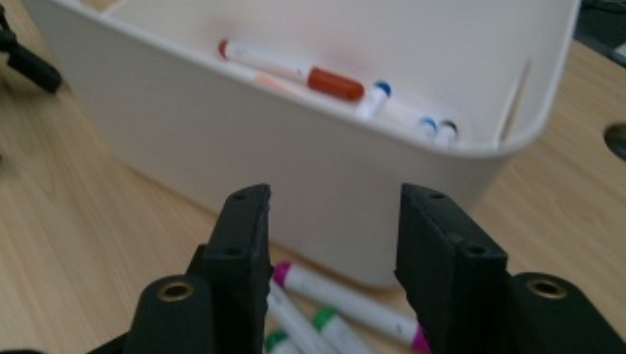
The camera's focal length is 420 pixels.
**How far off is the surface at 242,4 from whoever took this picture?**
Close to 35.8 centimetres.

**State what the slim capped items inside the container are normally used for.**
writing or drawing

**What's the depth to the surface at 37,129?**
It's 32.5 centimetres away.

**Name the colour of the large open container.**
white

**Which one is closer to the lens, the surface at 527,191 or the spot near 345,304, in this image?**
It looks like the spot near 345,304 is nearer.

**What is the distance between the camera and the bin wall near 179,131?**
I'd estimate 21.1 centimetres.

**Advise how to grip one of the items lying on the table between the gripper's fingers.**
gently across the middle of its barrel

